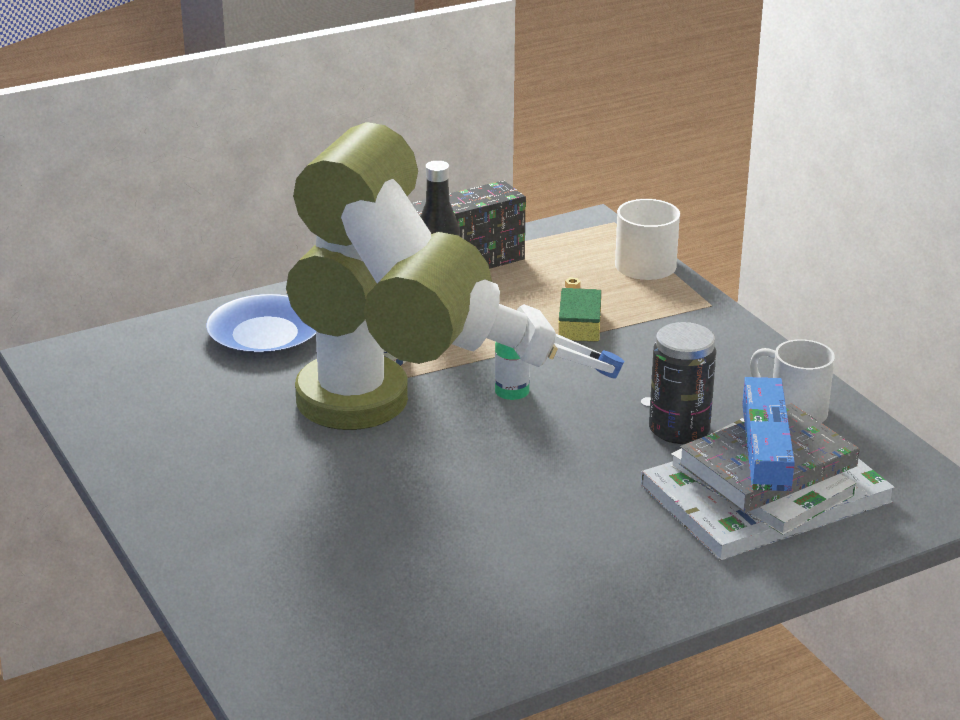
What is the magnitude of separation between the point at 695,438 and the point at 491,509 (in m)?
0.290

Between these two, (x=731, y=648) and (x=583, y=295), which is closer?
(x=583, y=295)

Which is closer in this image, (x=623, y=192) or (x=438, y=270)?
(x=438, y=270)

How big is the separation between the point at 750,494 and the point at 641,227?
634mm

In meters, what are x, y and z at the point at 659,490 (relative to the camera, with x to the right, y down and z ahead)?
(0.213, 0.155, 2.180)

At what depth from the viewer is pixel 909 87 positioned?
8.540 ft

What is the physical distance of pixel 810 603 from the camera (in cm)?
204.4

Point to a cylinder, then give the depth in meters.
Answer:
[611, 361], 2.179 meters

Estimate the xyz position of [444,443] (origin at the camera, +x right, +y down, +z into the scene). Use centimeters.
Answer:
(-4.4, 10.4, 229.3)

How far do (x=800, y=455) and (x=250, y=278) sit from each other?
3.775 feet

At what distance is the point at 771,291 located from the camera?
9.959ft

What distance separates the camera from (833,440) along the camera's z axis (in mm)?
2183

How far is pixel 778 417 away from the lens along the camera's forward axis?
2151 millimetres

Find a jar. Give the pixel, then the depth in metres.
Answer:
[682, 382], 2.241 metres

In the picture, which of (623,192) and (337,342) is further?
(623,192)

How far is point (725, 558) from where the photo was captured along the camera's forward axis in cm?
209.0

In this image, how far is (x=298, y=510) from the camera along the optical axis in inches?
85.39

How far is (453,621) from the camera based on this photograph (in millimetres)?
1993

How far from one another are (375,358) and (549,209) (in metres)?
2.421
